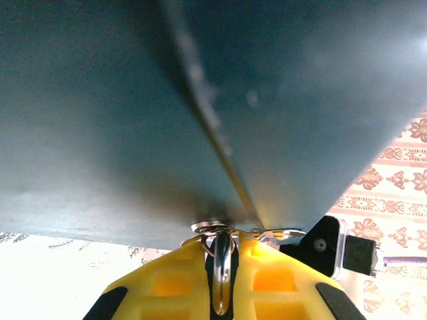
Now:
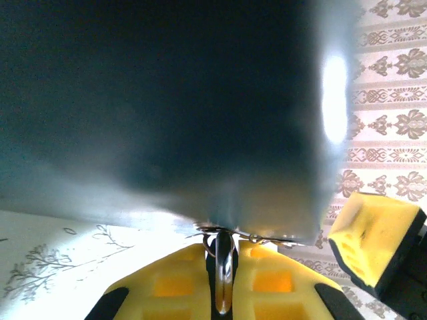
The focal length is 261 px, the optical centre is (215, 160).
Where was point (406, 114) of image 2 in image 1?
[361, 221]
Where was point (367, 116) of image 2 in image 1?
hidden
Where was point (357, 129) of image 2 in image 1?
hidden
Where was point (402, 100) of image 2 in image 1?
[358, 208]
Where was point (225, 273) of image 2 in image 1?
moved
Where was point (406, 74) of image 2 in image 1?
[361, 185]
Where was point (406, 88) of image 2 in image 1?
[361, 197]
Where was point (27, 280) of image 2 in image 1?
out of view
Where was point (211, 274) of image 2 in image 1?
on the gripper
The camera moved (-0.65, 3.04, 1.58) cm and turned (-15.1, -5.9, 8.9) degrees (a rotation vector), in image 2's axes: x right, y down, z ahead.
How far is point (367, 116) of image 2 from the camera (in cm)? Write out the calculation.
Match in image 1: hidden, so can't triangulate
Depth by eye ≈ 61.8 cm
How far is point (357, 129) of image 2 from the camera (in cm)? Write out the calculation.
Match in image 1: hidden, so can't triangulate
Depth by eye ≈ 62.5 cm
